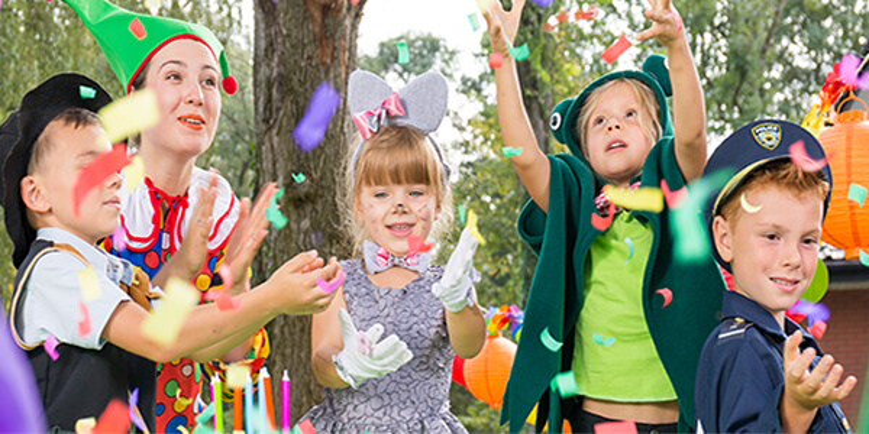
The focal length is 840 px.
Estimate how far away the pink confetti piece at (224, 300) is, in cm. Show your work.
Edge pixels: (210, 289), (235, 309)
Actual size ≈ 7.0 cm
Apparent size = √((235 - 210)² + (309 - 289)²) = 32 px
Depth = focal length × actual size / apparent size = 840 × 7.0 / 32 = 183.8 cm
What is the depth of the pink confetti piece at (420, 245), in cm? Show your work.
Edge pixels: (407, 244), (433, 244)
Actual size ≈ 6.8 cm
Apparent size = 433 - 407 = 26 px
Depth = focal length × actual size / apparent size = 840 × 6.8 / 26 = 219.7 cm
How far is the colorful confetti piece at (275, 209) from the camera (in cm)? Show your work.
Edge pixels: (276, 190), (280, 229)
Actual size ≈ 11.0 cm
Apparent size = √((280 - 276)² + (229 - 190)²) = 39 px
Depth = focal length × actual size / apparent size = 840 × 11.0 / 39 = 236.9 cm
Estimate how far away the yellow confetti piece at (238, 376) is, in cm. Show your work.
Edge pixels: (238, 363), (238, 388)
Actual size ≈ 7.3 cm
Apparent size = 388 - 363 = 25 px
Depth = focal length × actual size / apparent size = 840 × 7.3 / 25 = 245.3 cm
